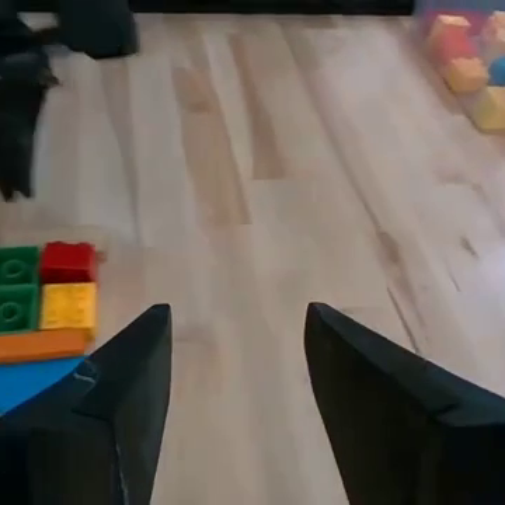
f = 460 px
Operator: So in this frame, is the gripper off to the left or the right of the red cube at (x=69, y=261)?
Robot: Right.
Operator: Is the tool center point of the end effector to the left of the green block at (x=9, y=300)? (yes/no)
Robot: No.
